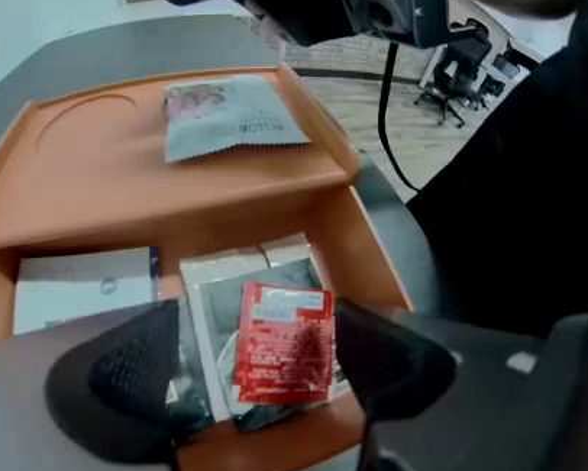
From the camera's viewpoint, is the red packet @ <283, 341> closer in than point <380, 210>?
yes

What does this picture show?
A gripper with dark fingertips reaches over an orange container holding a red packet and other flat packages, with a pale packet on a raised orange surface behind and an office-like room in the background.

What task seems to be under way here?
The gripper seems to be picking up or putting down a red packet in an orange container.

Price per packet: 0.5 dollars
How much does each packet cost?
Each packet costs 0.5 dollars.

